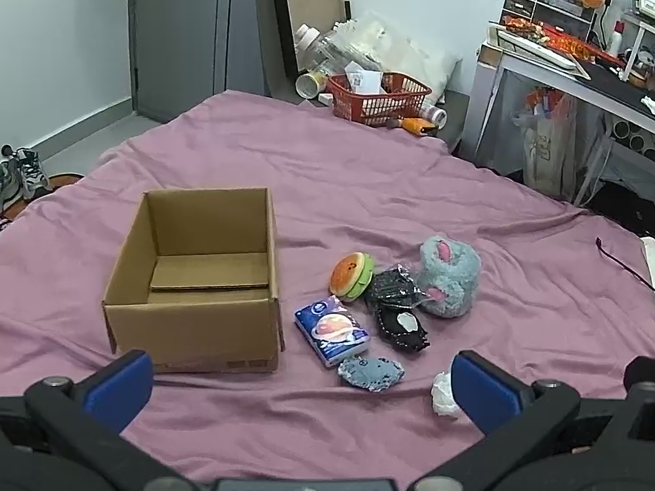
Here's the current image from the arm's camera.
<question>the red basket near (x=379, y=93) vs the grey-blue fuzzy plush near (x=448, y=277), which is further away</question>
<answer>red basket</answer>
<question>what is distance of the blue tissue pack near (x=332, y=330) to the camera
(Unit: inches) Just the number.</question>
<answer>18.2</answer>
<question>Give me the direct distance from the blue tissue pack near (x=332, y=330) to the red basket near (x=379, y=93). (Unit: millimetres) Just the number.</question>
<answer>583</answer>
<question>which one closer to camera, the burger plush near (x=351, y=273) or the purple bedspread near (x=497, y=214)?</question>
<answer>burger plush</answer>
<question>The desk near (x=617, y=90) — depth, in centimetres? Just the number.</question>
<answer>69.4</answer>
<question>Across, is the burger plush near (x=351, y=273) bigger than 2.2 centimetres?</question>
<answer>yep</answer>
